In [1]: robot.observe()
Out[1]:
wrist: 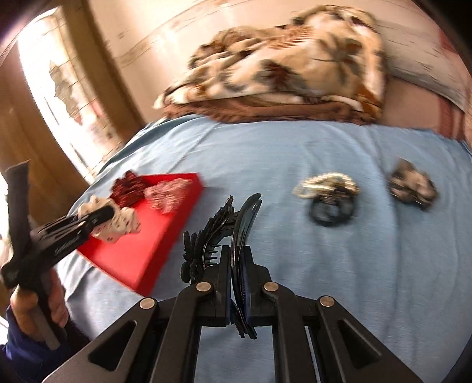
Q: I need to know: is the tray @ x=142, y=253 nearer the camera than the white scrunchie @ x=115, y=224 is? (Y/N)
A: N
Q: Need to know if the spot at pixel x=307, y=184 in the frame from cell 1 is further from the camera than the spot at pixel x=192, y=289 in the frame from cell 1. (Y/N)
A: Y
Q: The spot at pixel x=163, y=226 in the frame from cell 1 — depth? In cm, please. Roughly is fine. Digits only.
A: 30
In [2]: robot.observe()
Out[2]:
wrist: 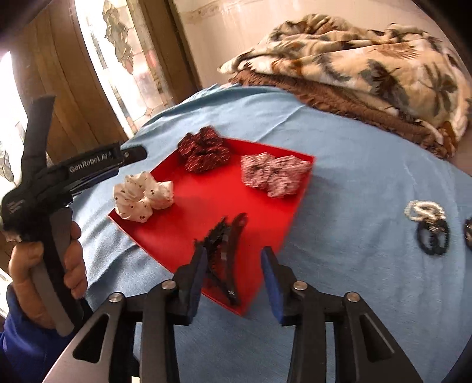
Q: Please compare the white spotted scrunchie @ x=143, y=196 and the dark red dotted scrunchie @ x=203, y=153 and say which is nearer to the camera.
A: white spotted scrunchie
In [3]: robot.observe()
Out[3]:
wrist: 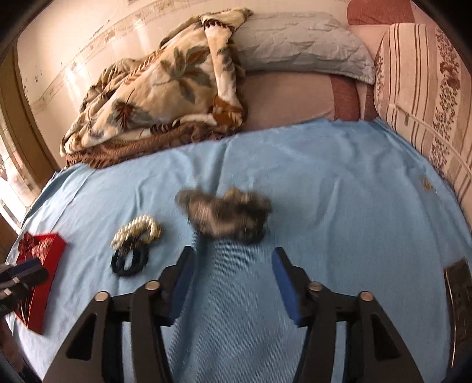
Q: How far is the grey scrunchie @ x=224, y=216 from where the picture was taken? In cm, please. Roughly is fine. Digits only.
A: 16
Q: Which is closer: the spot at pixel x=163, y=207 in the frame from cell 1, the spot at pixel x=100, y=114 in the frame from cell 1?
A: spot at pixel x=163, y=207 in the frame from cell 1
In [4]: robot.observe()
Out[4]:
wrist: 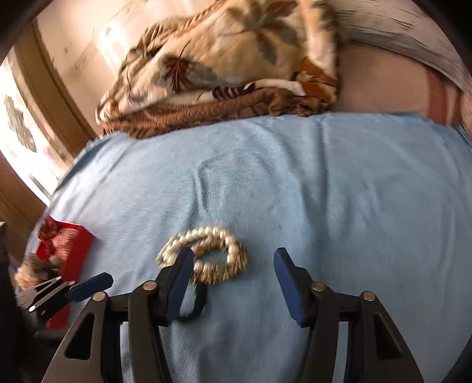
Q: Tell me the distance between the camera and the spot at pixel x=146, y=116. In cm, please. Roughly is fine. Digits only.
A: 41
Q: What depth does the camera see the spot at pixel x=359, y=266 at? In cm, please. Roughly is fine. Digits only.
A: 12
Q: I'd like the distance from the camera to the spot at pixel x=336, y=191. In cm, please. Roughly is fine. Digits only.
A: 17
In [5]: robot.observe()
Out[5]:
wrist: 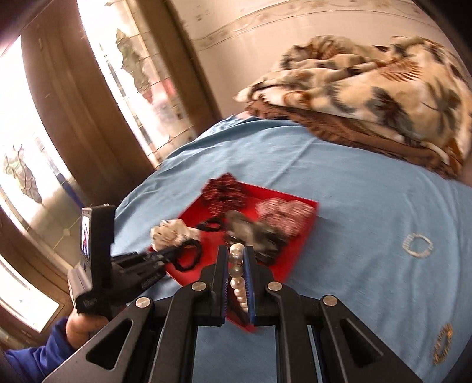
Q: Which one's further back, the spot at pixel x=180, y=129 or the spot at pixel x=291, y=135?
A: spot at pixel x=180, y=129
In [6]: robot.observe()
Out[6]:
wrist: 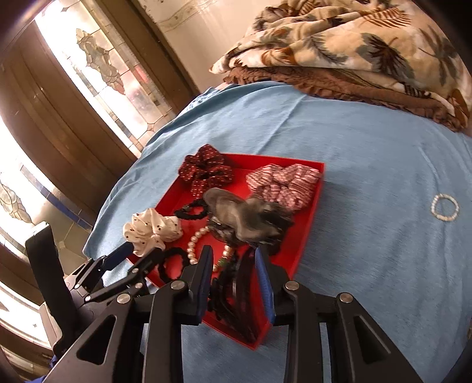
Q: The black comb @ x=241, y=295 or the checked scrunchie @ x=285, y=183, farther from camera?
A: checked scrunchie
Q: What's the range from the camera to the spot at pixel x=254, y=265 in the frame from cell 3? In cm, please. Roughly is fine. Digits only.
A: 19
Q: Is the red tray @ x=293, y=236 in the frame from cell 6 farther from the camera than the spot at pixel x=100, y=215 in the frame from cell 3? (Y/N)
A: N
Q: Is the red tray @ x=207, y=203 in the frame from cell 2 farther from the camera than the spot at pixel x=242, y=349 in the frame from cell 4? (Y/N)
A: Y
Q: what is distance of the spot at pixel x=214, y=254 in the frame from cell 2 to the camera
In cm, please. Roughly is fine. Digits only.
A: 17
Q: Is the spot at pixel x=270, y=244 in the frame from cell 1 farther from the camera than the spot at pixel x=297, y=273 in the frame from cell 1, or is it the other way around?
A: spot at pixel x=270, y=244 in the frame from cell 1
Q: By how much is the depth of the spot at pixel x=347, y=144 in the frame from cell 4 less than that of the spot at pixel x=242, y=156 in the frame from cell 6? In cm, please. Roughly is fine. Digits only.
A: 8
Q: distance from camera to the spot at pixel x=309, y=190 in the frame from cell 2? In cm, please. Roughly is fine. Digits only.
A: 25
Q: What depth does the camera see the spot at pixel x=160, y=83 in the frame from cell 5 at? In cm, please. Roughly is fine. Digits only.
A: 83
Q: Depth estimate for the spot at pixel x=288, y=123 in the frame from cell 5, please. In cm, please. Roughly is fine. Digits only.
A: 55
